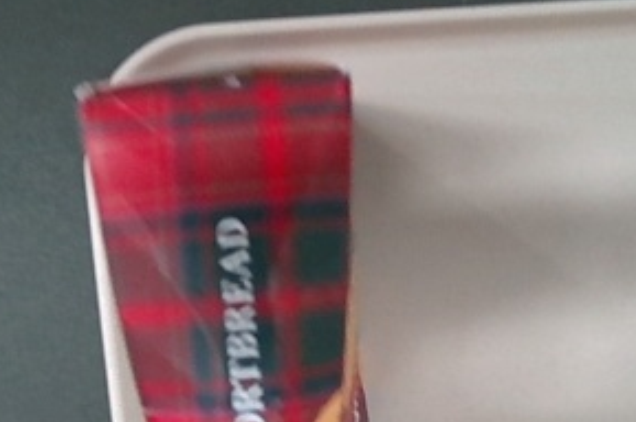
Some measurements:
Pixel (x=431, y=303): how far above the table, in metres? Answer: 0.000 metres
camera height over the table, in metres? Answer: 0.228 metres
